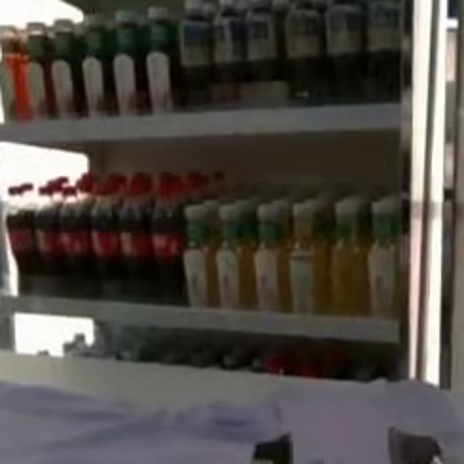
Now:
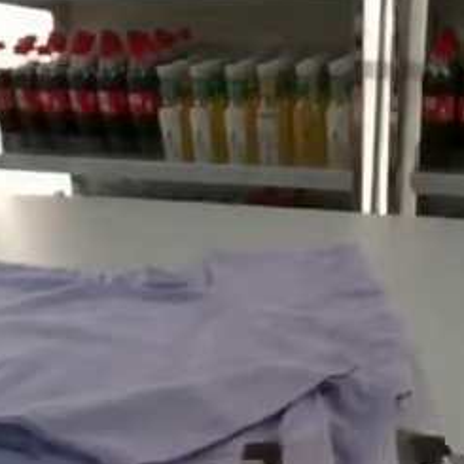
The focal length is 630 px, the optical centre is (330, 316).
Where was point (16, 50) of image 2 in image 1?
[42, 191]
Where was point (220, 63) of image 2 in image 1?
[253, 203]
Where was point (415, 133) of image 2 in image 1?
out of view
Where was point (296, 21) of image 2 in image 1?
[335, 162]
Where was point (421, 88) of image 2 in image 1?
out of view
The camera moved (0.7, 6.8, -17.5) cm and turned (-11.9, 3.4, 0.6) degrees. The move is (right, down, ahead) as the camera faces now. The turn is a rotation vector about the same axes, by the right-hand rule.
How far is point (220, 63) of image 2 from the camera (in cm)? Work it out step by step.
In image 1: (253, 203)
Lens distortion: small
With the camera's turn undone = (253, 203) rotated by (11.9, -3.4, -0.6) degrees = (207, 60)
Shift in x = 207 - 220 = -13 px
Pixels from centre = 207 - 330 = -123 px
Depth = (focal length * move right - pixels from centre * move ahead) / shift = (630 * 0.7 - (-123) * (-17.5)) / (-13) = (441 - 2152.5) / (-13) = -1711.5 / (-13) = 131.7 cm
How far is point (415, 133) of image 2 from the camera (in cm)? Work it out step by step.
In image 1: out of view, so can't triangulate
Depth ~ 118.2 cm
